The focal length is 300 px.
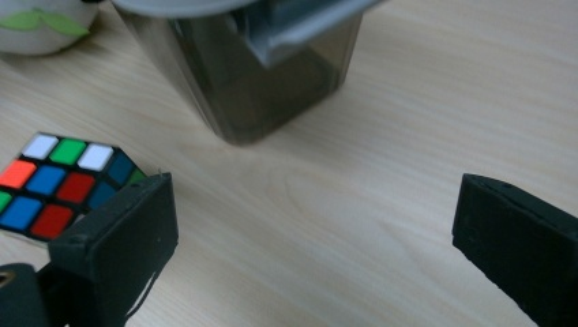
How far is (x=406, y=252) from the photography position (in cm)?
17.9

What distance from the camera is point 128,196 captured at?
2.73 inches

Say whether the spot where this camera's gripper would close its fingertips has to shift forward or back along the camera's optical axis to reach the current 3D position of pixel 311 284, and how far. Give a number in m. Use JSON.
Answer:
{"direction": "forward", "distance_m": 0.060}

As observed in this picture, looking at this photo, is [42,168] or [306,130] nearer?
[42,168]

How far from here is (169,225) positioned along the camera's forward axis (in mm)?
80

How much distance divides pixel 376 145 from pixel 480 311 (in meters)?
0.118

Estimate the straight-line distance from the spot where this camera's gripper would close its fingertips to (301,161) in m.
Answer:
0.104

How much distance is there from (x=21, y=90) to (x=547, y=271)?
0.381 m

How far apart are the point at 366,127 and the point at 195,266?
0.156 m

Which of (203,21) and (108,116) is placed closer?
(203,21)

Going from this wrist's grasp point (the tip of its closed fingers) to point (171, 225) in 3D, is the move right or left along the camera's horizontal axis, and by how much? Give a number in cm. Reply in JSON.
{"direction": "left", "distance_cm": 4.1}

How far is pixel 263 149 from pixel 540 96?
0.227 m

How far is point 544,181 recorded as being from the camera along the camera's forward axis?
0.198 metres

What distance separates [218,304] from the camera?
0.556 feet

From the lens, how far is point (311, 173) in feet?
0.690

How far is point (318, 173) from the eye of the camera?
0.210 m

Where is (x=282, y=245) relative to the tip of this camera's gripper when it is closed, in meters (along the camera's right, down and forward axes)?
(-0.012, 0.045, 0.073)

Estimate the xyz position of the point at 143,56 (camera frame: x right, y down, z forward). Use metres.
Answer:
(-0.143, -0.105, 0.290)

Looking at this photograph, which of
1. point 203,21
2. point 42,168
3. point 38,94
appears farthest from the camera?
point 38,94

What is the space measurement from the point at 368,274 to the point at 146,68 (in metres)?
0.262

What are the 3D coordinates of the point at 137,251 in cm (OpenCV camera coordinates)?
(-3.4, 2.0, 6.6)

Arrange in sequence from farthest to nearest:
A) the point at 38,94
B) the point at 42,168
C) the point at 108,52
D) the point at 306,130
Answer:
1. the point at 108,52
2. the point at 38,94
3. the point at 306,130
4. the point at 42,168

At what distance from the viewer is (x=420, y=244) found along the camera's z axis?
0.181m

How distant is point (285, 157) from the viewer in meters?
0.219

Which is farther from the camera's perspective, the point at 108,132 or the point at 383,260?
the point at 108,132

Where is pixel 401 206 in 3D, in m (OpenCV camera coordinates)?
(0.074, 0.028, 0.194)

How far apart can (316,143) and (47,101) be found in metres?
0.246
